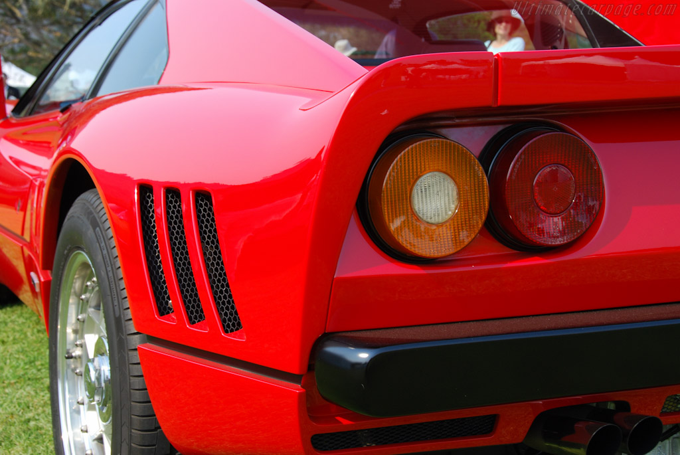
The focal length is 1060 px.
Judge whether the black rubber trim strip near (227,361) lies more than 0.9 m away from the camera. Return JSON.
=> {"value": true}
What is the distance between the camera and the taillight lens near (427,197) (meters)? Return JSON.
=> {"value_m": 1.24}
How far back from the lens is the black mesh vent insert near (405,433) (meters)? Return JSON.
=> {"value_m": 1.35}
